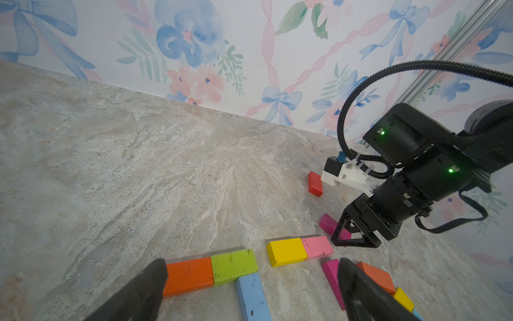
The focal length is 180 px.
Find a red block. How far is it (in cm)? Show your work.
Pixel: (315, 183)
Opposite edges: (315, 172), (315, 195)
Size in the image = 195 - 172 = 23 px
True size ≈ 5.5 cm
Distance from the camera = focal length × true size / size in the image = 180 × 5.5 / 23 = 43.0 cm
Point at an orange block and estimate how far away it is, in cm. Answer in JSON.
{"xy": [189, 274], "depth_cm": 19.9}
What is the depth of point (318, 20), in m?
0.454
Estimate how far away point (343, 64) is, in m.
0.546
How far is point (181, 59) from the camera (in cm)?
42.8
